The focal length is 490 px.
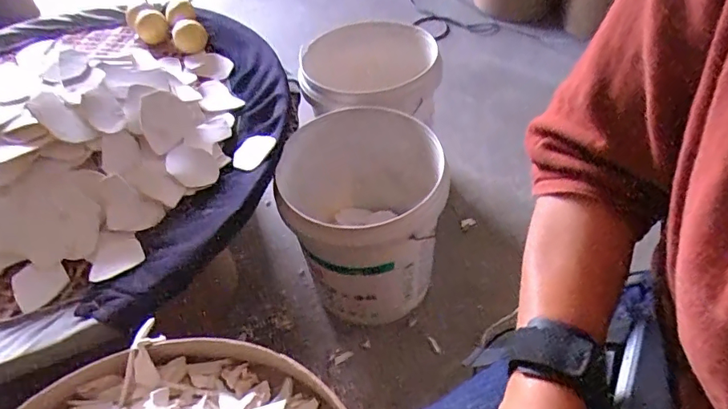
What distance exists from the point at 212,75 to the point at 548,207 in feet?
2.553

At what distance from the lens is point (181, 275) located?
27.41 inches

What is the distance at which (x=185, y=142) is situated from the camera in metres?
0.819

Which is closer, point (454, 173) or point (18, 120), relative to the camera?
point (18, 120)

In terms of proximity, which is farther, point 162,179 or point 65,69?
point 65,69

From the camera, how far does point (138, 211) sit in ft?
2.468

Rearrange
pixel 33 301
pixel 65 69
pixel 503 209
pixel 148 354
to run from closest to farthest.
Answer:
pixel 148 354, pixel 33 301, pixel 65 69, pixel 503 209

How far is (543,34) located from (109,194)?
1259 mm

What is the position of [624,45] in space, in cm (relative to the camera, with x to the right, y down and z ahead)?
(14.4, -8.8, 27.3)

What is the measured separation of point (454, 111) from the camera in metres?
1.306

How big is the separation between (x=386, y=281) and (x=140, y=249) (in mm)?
413

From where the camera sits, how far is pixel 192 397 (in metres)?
0.389

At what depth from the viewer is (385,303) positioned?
94.9 cm

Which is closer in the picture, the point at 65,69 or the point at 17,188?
the point at 17,188

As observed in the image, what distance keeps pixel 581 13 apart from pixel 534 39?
165 mm

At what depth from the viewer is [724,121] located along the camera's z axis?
8.00 inches

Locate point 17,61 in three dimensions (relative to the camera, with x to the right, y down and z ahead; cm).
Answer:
(-76.7, -31.7, 109.4)

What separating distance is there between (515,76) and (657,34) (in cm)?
123.9

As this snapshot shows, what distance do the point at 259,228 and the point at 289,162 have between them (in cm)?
35.7

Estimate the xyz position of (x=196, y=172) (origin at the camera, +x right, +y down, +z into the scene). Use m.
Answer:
(-0.270, -0.051, 0.795)

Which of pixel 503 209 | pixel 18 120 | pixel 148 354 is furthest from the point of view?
pixel 503 209

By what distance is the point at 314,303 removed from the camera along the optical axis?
3.440 feet

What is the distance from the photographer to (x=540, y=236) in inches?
13.23
